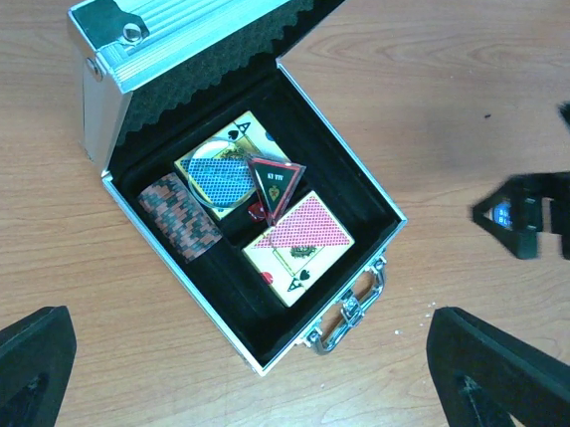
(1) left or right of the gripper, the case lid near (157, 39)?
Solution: left
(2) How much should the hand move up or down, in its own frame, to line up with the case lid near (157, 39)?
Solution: 2.5 inches up
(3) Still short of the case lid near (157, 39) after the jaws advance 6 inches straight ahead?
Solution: no
